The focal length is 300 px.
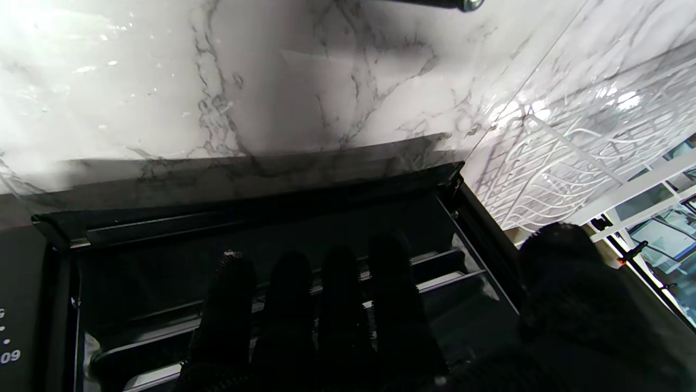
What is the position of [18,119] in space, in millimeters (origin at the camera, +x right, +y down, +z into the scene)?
(-132, -33, 119)

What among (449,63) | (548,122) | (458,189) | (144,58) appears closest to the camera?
(144,58)

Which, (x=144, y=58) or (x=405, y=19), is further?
(x=405, y=19)

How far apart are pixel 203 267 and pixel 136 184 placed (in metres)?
0.06

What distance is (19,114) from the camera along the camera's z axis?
0.12 m

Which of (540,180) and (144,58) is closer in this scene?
(144,58)

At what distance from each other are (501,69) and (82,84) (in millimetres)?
237

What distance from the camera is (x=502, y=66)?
8.05 inches

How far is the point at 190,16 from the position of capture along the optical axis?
0.11 meters

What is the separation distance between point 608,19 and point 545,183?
0.951ft

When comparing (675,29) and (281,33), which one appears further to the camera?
(675,29)

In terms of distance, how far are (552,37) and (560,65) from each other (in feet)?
0.13

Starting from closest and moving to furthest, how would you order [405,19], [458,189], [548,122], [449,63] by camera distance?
[405,19] → [449,63] → [458,189] → [548,122]

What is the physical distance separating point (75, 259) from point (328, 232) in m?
0.13

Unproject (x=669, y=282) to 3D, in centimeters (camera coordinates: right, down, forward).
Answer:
(218.3, 54.7, 193.0)

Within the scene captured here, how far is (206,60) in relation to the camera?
129mm

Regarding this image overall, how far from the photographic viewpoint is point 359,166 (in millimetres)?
233

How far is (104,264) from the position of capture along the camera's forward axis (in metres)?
0.15

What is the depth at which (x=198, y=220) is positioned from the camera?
0.545 feet

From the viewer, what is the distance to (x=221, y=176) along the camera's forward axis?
0.613 ft

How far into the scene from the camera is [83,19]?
102mm

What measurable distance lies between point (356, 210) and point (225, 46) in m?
0.13

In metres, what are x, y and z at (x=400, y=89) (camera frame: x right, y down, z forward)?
(0.037, -0.069, 0.185)
